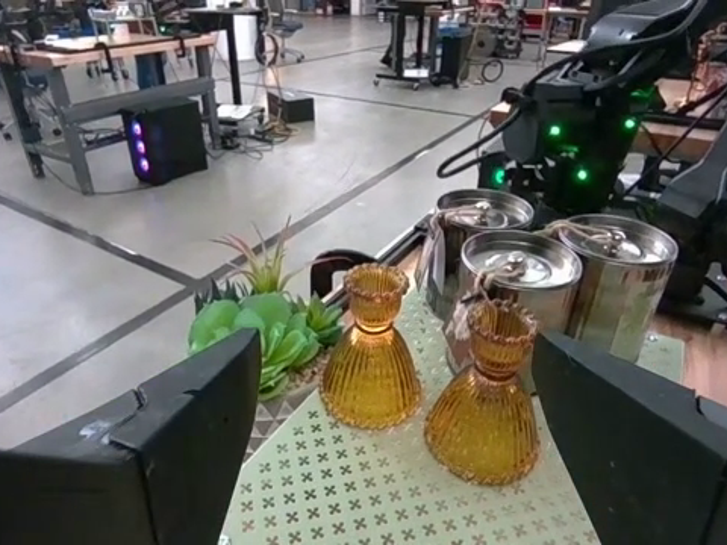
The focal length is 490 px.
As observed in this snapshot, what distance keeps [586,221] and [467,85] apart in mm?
6426

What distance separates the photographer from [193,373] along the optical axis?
82 mm

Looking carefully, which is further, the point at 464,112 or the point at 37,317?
the point at 464,112

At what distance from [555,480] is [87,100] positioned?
3484 millimetres

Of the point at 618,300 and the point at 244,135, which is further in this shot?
the point at 244,135

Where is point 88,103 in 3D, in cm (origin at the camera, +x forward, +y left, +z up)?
(299.9, 170.4, 104.6)

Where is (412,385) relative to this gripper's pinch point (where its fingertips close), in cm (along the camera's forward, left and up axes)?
(21.3, -2.4, -5.4)

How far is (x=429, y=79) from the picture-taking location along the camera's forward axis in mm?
6154

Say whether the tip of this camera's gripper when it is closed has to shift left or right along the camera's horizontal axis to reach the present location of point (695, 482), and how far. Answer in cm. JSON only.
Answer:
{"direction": "right", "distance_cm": 3.5}

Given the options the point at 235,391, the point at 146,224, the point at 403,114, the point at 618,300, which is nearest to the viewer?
the point at 235,391

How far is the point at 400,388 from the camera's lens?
1.027 ft

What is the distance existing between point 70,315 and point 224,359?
2.334 m

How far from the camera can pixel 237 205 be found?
3112mm

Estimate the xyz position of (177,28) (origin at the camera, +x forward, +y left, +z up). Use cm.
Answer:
(362.3, 138.3, 182.2)

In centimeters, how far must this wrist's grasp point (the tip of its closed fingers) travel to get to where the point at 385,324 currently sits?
19.1

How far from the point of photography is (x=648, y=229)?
1.127ft

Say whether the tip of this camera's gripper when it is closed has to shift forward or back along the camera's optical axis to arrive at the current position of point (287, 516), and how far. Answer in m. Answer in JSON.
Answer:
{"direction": "forward", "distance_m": 0.147}

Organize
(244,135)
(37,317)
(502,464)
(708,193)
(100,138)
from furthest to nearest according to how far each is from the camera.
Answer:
(244,135) > (100,138) > (37,317) > (708,193) > (502,464)

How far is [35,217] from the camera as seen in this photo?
2.906 metres

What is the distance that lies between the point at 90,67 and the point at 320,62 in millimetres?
3795

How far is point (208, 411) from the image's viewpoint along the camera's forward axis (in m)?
0.076

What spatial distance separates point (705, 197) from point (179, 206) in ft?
9.728

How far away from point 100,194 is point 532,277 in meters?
3.495

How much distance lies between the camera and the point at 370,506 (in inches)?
10.40

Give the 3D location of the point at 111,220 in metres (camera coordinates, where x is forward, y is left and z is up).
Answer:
(2.888, 1.502, 0.311)

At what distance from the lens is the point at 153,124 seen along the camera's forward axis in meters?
3.222

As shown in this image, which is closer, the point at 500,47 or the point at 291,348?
the point at 291,348
